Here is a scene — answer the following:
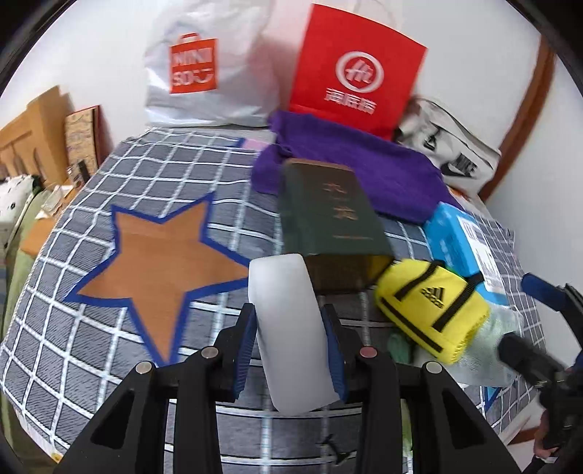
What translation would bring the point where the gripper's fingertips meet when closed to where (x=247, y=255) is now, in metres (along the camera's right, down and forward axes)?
(-0.035, -0.033, 0.068)

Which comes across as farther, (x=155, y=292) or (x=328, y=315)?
(x=155, y=292)

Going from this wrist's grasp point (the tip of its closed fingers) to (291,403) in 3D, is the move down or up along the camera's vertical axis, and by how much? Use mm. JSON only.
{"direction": "down", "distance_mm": 38}

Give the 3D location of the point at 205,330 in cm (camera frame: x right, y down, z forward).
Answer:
(-6.3, 5.8, 15.5)

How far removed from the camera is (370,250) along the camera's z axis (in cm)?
15.4

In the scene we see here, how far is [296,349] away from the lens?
0.10m

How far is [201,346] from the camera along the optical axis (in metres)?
0.15

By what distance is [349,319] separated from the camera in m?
0.19

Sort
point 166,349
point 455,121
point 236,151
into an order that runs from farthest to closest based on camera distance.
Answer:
point 455,121, point 236,151, point 166,349

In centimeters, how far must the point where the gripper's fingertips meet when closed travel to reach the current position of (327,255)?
4.6

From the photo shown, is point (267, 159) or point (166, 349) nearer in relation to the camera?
point (166, 349)

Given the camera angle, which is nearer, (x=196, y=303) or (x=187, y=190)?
(x=196, y=303)

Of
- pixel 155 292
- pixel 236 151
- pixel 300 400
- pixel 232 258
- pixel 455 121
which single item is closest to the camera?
pixel 300 400

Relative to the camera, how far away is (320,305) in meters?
0.19

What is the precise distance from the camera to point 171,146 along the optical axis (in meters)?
0.28

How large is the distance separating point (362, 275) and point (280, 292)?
9.6 centimetres

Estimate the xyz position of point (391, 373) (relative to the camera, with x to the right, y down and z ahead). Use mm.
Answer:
(36, 42, 64)

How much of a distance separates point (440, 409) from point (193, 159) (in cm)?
34.2

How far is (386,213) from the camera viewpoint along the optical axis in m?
0.28

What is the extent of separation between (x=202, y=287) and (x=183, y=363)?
0.11 m

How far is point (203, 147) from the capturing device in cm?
29.4

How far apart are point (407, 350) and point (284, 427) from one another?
0.374 feet

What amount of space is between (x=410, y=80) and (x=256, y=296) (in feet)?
1.52

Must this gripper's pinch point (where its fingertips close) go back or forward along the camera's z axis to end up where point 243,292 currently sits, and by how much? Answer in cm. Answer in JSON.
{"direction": "forward", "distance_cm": 4.9}

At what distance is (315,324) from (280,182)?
0.17 meters

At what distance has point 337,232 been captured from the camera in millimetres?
158

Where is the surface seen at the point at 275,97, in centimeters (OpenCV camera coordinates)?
(-2.3, -29.1, 34.6)
